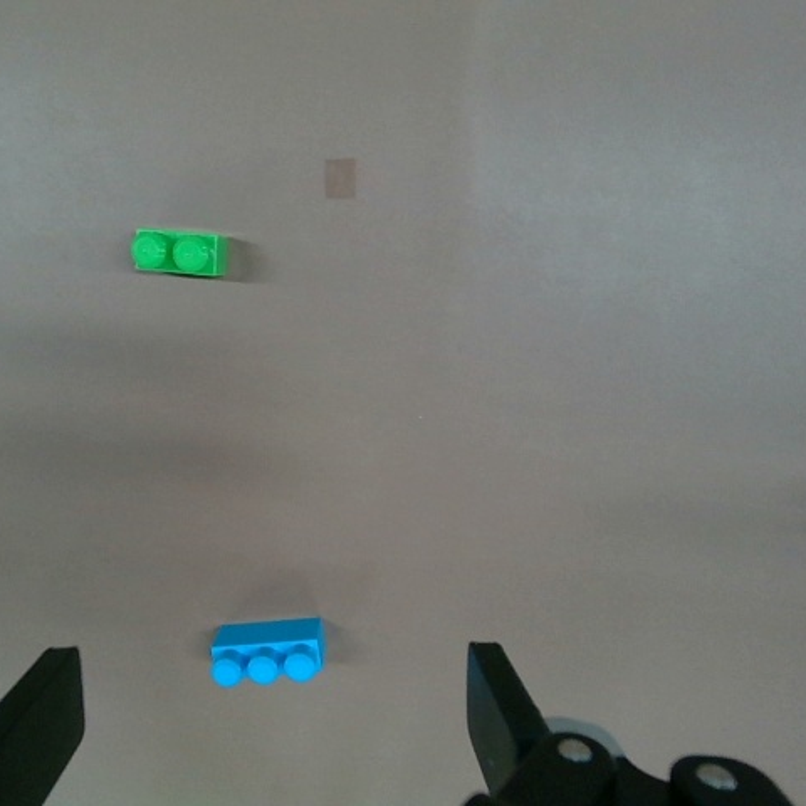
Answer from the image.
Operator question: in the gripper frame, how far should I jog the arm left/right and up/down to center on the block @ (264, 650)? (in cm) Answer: 3.8 cm left / 17.9 cm down
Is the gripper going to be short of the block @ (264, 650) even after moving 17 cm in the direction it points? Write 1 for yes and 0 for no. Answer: 1
